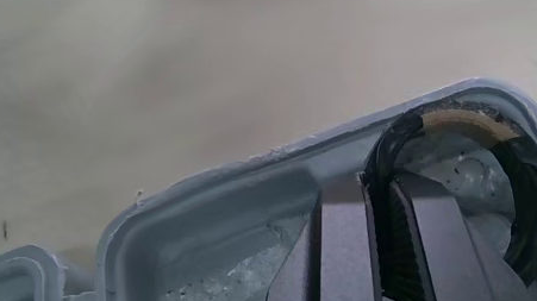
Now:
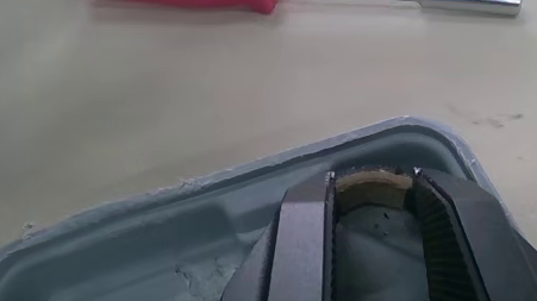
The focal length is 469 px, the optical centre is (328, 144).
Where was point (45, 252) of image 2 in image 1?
[159, 213]
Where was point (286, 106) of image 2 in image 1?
[365, 65]
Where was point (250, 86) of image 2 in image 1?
[328, 44]
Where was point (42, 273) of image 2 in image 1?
[157, 231]
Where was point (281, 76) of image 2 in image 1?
[359, 33]
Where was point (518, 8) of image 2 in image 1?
out of view
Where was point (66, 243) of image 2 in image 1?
[176, 205]
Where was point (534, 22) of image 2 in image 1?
out of view
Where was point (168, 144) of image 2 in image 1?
[253, 104]
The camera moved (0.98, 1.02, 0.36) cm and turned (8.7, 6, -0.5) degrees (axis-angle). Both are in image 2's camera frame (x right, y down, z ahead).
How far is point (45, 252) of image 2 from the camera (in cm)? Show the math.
Match in image 1: (159, 213)
Lens distortion: small
Corrected for the turn = (159, 213) rotated by (-8.7, -6, 0.5) degrees = (93, 291)
Parallax in x = 93 - 45 = 48 px
Pixels from centre = 93 - 328 = -235 px
Depth = (focal length * move right - pixels from centre * move ahead) / parallax = (469 * 0.98 - (-235) * 0.36) / 48 = (459.62 - (-84.6)) / 48 = 544.22 / 48 = 11.3 cm
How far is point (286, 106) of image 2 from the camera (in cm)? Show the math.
Match in image 1: (365, 65)
Lens distortion: small
Corrected for the turn = (365, 65) rotated by (-8.7, -6, 0.5) degrees = (316, 137)
Parallax in y = 137 - 106 = 31 px
Pixels from centre = 137 - 144 = -7 px
Depth = (focal length * move down - pixels from centre * move ahead) / parallax = (469 * 1.02 - (-7) * 0.36) / 31 = (478.38 - (-2.52)) / 31 = 480.9 / 31 = 15.5 cm
